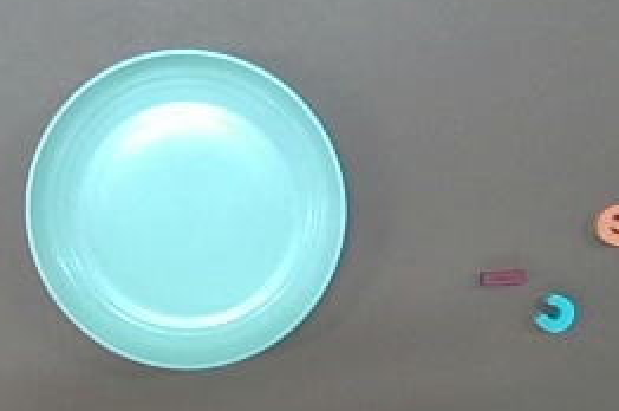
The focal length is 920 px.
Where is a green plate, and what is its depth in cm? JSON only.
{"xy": [185, 197], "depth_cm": 58.1}
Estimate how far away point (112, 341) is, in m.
0.582
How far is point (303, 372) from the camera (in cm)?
60.5
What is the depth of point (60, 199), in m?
0.575
